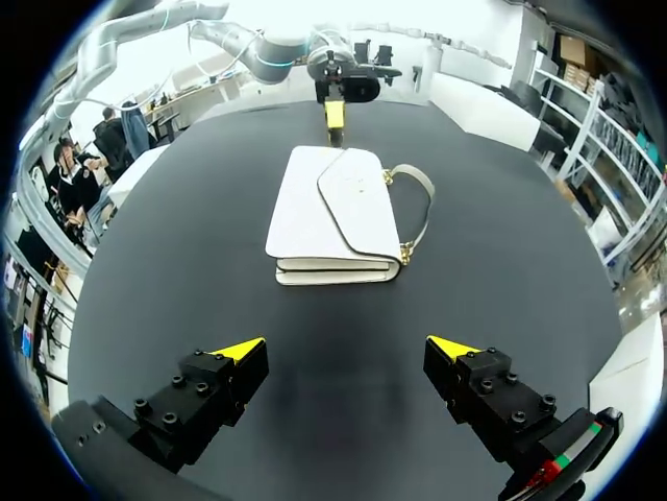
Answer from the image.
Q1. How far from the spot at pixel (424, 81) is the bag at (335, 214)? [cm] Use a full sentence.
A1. Measured in 3D, the distance from the bag at (335, 214) to the spot at pixel (424, 81) is 252.6 centimeters.

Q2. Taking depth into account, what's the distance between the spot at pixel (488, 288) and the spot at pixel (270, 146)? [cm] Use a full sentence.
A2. A string stretched from the spot at pixel (488, 288) to the spot at pixel (270, 146) would measure 48.2 centimeters.

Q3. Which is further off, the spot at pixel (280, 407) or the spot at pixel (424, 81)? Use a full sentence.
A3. Comparing the spot at pixel (280, 407) with the spot at pixel (424, 81), the object at greater depth is the spot at pixel (424, 81).

